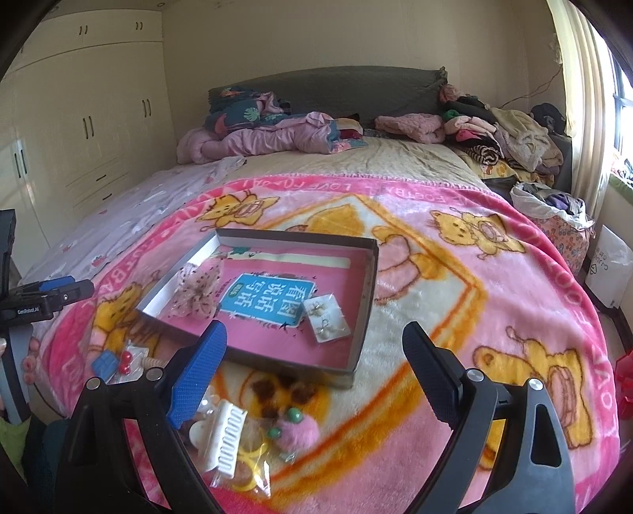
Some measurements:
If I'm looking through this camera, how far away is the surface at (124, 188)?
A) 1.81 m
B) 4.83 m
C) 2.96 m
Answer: A)
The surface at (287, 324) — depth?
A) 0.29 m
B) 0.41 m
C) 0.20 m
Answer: A)
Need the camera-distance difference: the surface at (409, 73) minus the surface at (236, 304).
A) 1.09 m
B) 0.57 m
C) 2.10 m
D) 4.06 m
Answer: A)
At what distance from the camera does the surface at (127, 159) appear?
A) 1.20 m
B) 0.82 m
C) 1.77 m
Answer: C)
